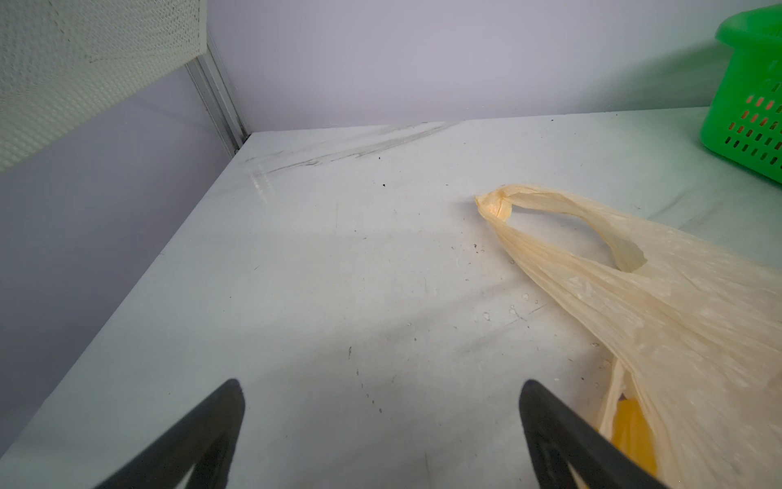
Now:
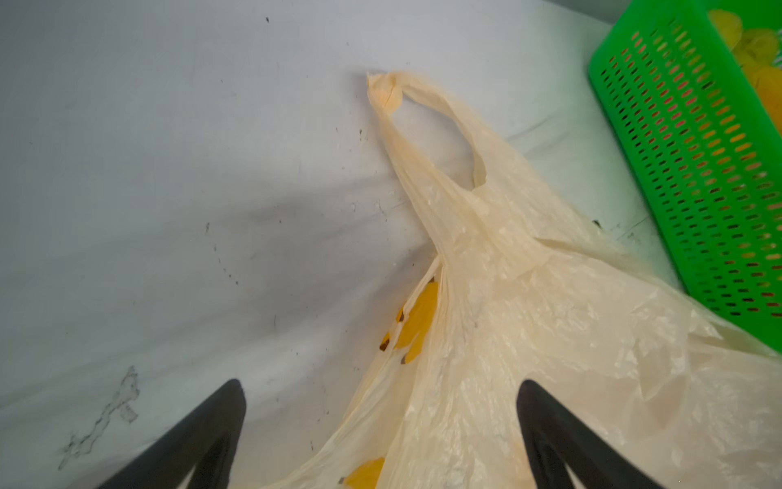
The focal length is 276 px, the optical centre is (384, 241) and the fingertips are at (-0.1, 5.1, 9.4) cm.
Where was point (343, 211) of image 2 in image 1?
[477, 322]
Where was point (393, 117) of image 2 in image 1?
[509, 223]
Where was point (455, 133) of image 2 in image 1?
[577, 229]
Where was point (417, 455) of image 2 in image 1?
out of view
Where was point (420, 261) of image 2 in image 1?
[590, 373]
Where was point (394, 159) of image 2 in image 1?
[522, 260]
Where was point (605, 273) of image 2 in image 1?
out of view
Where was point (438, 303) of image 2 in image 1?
[652, 431]
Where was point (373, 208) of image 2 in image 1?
[509, 315]
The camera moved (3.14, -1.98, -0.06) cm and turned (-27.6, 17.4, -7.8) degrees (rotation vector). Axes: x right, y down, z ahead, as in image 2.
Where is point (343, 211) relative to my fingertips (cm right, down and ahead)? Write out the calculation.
Same point in image 1: (477, 322)
Lens distortion: small
With the camera's turn undone = (477, 322) rotated by (27.6, -17.4, 7.8) degrees = (385, 190)
Disparity in x = 385 − 343 = 42 px
Pixels from centre = 385 − 384 = 1 px
Depth = (focal length × move right − pixels from centre × move ahead) / disparity = (276 × 3.14 − 1 × (-0.06)) / 42 = (866.64 − (-0.06)) / 42 = 866.7 / 42 = 20.6 cm
Right of the camera ≈ -3.0 cm
Down from the camera ≈ -2.0 cm
Offset = (right, down, depth) − fingertips = (-3.0, -2.0, 20.6) − (-0.1, 5.1, 9.4) = (-2.9, -7.1, 11.2) cm
If I closed now, would that point be between the fingertips? no
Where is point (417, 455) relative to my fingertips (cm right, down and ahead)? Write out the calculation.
Same point in image 1: out of view, so can't triangulate
Depth by eye ≈ 17.3 cm
Right of the camera ≈ 2.1 cm
Down from the camera ≈ 12.6 cm
Offset = (right, down, depth) − fingertips = (2.1, 12.6, 17.3) − (-0.1, 5.1, 9.4) = (2.2, 7.5, 7.9) cm
If I closed now, would that point be between the fingertips? no
